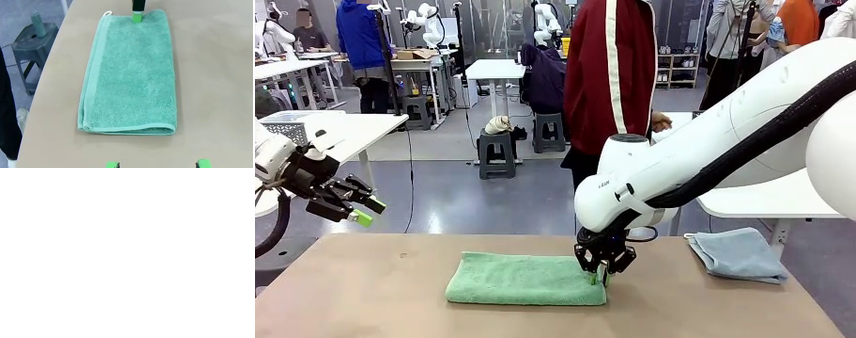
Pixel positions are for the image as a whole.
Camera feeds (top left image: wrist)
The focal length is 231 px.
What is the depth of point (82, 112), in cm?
39.5
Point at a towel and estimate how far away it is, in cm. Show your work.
Pixel: (130, 75)
Endpoints: (85, 72), (175, 72)
Apparent size = 175 − 85 = 90 px
True size ≈ 18.0 cm
Distance = focal length × true size / apparent size = 231 × 18.0 / 90 = 46.2 cm
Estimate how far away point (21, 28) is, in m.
1.957
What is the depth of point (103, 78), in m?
0.441
